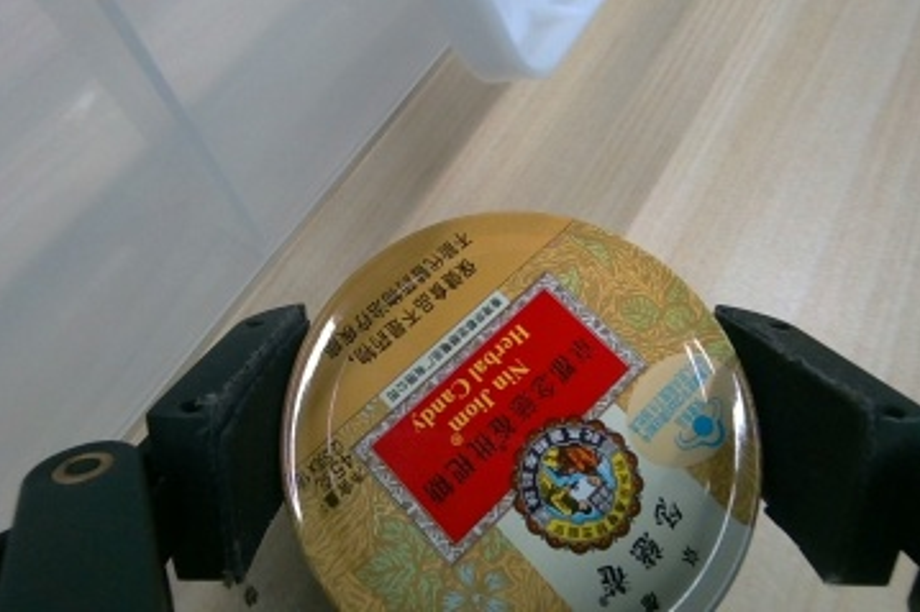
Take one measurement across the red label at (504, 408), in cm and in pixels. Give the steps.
True size ≈ 3.3 cm
Endpoints: (412, 495), (588, 331)
Apparent size = √((588 − 412)² + (495 − 331)²) = 241 px
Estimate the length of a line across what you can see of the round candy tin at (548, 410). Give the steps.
True size ≈ 6.4 cm
Endpoints: (288, 410), (752, 410)
Apparent size = 752 − 288 = 464 px
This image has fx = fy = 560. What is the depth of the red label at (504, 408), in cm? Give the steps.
Depth = focal length × true size / apparent size = 560 × 3.3 / 241 = 7.7 cm
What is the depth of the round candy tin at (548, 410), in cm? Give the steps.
Depth = focal length × true size / apparent size = 560 × 6.4 / 464 = 7.7 cm
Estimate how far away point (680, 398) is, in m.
0.077
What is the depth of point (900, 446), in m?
0.065
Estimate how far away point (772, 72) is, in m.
0.147
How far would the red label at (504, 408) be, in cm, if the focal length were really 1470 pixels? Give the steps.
Depth = focal length × true size / apparent size = 1470 × 3.3 / 241 = 20.1 cm
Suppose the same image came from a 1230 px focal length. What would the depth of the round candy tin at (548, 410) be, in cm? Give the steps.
Depth = focal length × true size / apparent size = 1230 × 6.4 / 464 = 17.0 cm
